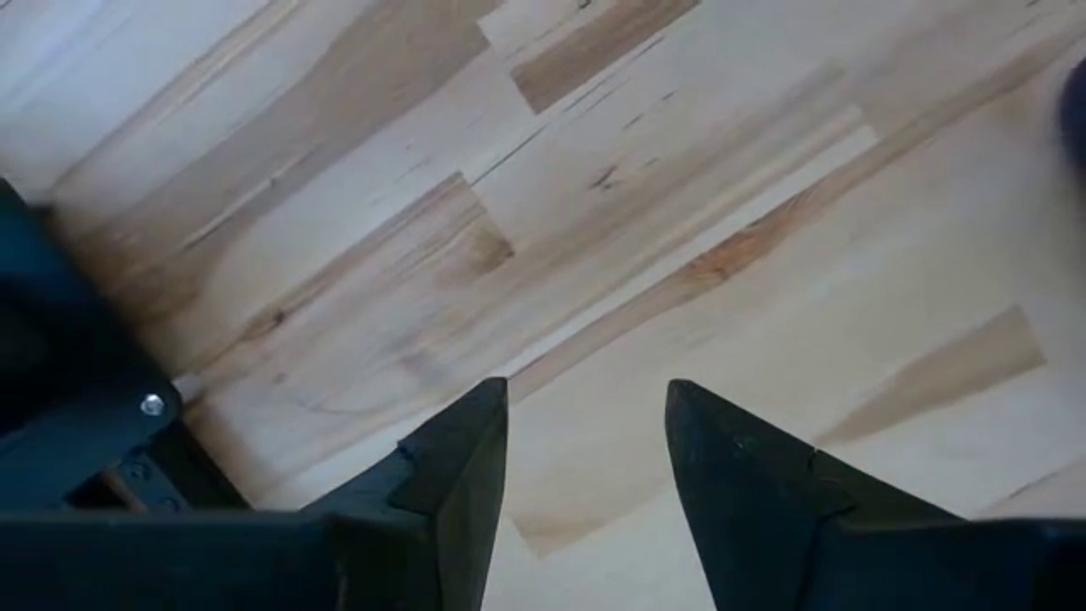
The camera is 244 millimetres above the table.
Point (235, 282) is 0 millimetres above the table.
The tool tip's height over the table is 140 millimetres.
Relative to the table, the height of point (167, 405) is 20 millimetres.
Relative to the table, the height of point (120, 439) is 26 millimetres.
